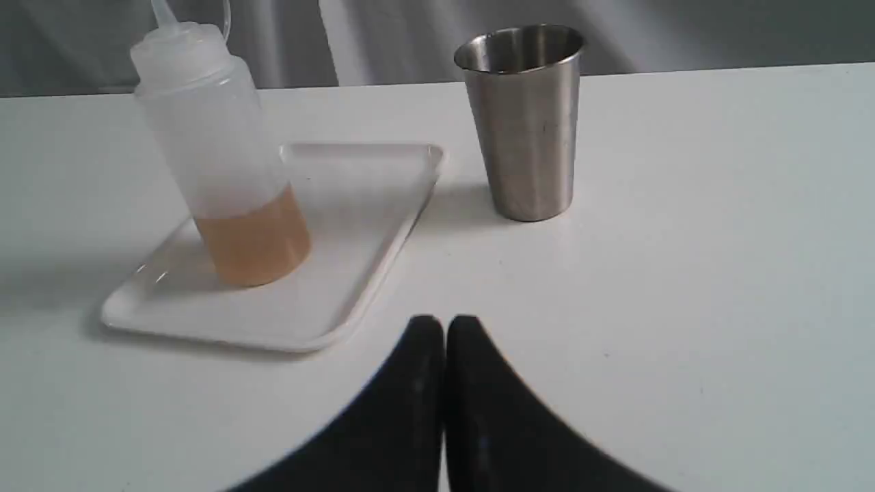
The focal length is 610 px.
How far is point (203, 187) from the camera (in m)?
0.406
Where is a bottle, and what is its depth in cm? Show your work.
Position in the image: (195, 94)
Endpoints: (166, 162), (262, 118)
Apparent size = √((262 − 166)² + (162 − 118)²) = 106 px
Actual size ≈ 6.8 cm
Depth = focal length × actual size ÷ apparent size = 610 × 6.8 ÷ 106 = 39.1 cm
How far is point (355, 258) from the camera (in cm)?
45.8
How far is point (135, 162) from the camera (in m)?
0.647
